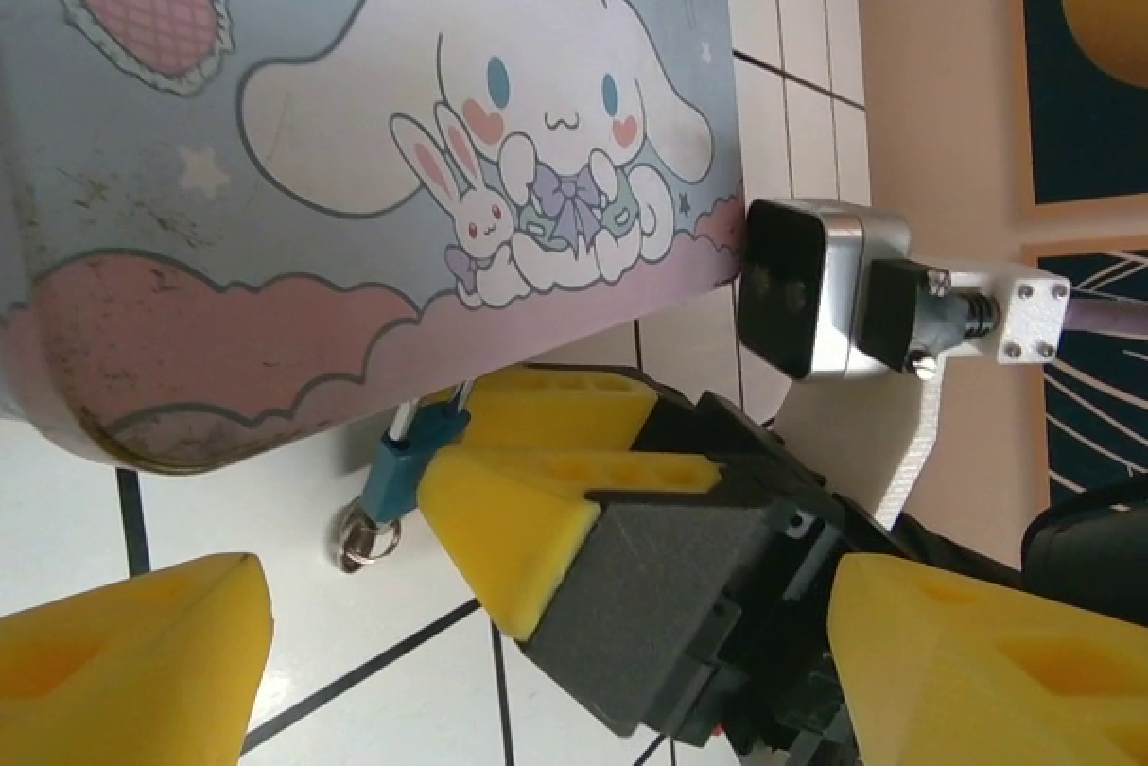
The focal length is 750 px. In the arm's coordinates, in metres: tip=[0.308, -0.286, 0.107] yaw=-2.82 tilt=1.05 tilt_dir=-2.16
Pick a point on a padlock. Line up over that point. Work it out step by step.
Padlock: at (396, 471)
Going straight down, the gripper lands at: (161, 512)
Offset right in the image ≈ 0.044 m
Offset up in the image ≈ 0.006 m
Image right, in the arm's axes = (cos(yaw), sin(yaw)) = (cos(-2.82), sin(-2.82)) = (-0.949, -0.316)
Image up, in the arm's axes = (-sin(yaw), cos(yaw)) = (0.316, -0.949)
Move = offset right · image right + offset up · image up = 0.044 · (-0.949, -0.316) + 0.006 · (0.316, -0.949) = (-0.040, -0.020) m
New position = tip + move = (0.308, -0.286) + (-0.040, -0.020) = (0.268, -0.306) m
Distance to move = √((-0.040)² + (-0.020)²) = 0.045 m
Lined up to begin with (within 0.02 m)? 0.045 ≥ 0.02, so no
